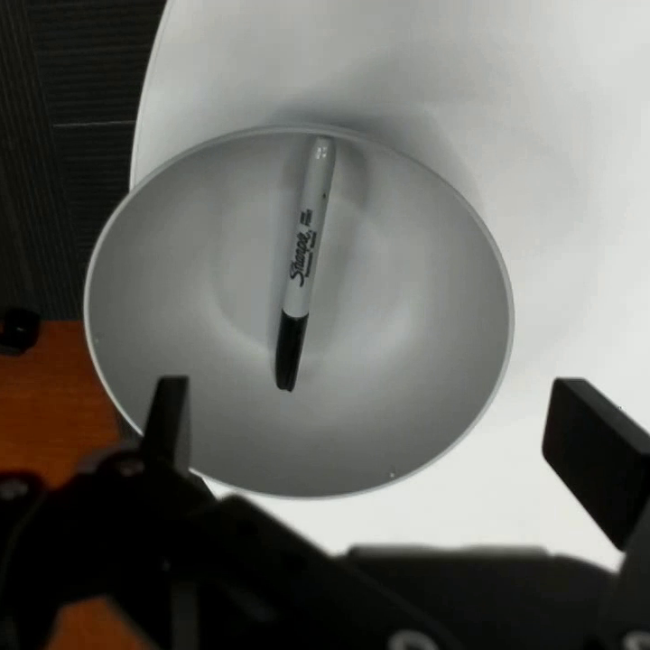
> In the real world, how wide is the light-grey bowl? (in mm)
about 176 mm
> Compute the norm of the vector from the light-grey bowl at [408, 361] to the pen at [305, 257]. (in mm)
about 79 mm
